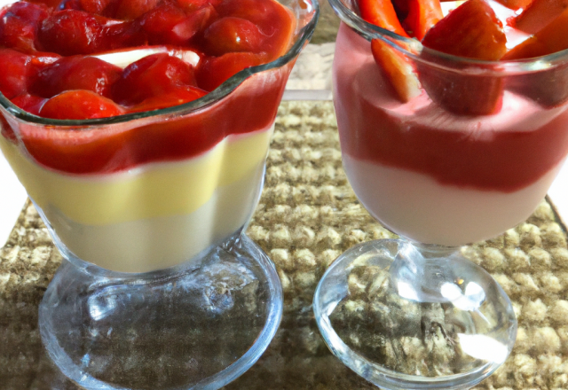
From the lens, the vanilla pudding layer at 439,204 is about 273 millimeters away.
